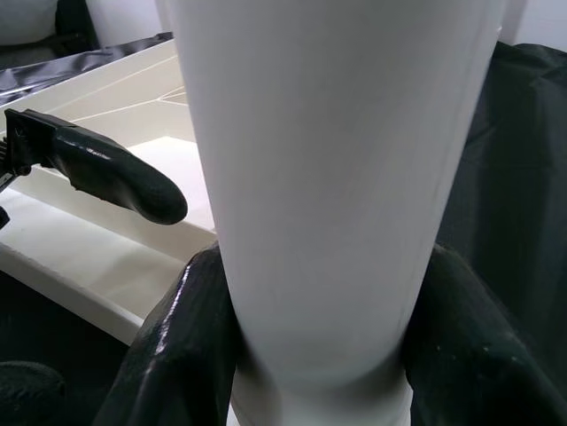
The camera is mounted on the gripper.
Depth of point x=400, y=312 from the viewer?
5.9 cm
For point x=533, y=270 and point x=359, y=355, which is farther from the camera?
point x=533, y=270
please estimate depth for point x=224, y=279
6.6 cm
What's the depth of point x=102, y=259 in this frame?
25.2 cm
